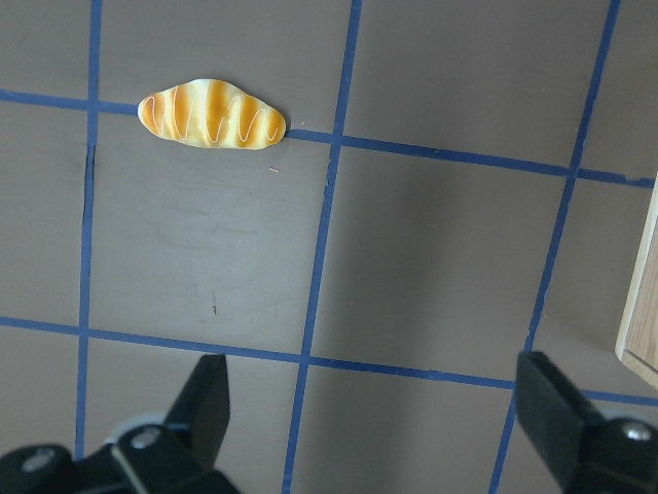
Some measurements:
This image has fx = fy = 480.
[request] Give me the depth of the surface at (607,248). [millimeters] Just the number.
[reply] 482
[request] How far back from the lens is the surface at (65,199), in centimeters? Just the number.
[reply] 46.8
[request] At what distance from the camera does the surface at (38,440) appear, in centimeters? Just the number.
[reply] 52.9
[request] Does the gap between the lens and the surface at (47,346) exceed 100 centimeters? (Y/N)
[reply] N
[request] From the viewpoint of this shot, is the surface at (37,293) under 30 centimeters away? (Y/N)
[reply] N
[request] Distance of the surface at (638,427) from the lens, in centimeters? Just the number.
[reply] 9.9
